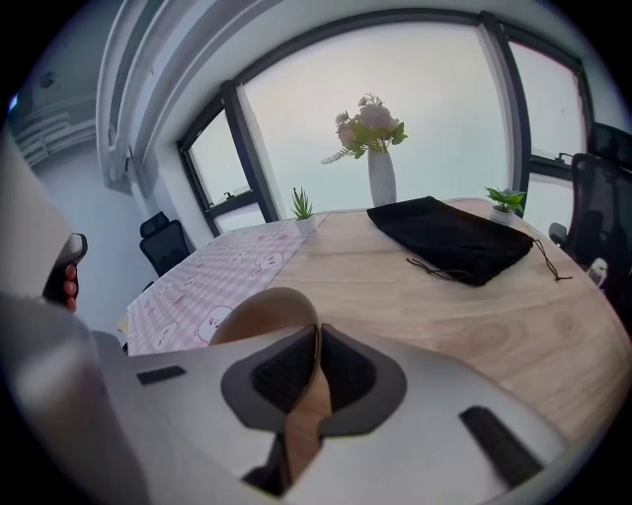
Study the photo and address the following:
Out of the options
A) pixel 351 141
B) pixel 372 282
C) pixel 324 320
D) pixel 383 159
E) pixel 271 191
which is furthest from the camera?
pixel 271 191

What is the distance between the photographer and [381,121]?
0.254 m

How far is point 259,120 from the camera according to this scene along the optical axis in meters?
0.792

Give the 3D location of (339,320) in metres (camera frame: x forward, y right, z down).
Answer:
(0.176, 0.024, 0.085)

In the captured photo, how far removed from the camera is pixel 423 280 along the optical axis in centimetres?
18.8

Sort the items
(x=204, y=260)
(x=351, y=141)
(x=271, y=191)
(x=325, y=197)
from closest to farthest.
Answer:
1. (x=351, y=141)
2. (x=204, y=260)
3. (x=325, y=197)
4. (x=271, y=191)

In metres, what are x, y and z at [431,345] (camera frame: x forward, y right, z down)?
(0.114, 0.111, 0.095)

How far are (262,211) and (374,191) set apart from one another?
0.924 metres

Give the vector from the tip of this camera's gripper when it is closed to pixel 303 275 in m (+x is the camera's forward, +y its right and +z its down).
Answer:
(0.169, -0.024, -0.008)

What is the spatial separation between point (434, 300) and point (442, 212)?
302 mm

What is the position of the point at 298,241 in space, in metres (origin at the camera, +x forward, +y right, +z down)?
(0.424, -0.062, -0.031)

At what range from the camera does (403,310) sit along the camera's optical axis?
16.1cm

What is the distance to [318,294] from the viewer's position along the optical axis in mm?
225

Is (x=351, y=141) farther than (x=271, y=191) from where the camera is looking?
No

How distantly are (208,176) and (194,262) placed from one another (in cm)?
117.7

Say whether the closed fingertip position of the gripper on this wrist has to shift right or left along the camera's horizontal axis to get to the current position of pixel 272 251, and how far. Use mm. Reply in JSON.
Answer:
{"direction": "left", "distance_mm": 131}

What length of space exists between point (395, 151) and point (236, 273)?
924mm

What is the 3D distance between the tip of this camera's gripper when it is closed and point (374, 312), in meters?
0.102

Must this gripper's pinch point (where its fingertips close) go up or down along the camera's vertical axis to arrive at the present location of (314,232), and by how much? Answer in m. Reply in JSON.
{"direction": "up", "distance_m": 0.113}

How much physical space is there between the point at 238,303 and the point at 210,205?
1.674 metres

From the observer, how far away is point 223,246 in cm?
61.5

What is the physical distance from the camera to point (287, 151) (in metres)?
0.872

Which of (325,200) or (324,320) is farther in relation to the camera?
(325,200)

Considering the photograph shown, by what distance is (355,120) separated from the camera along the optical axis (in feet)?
0.956

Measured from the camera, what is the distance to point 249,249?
47.8 centimetres

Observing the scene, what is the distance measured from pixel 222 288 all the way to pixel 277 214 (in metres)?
0.925

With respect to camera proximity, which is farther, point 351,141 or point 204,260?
point 204,260
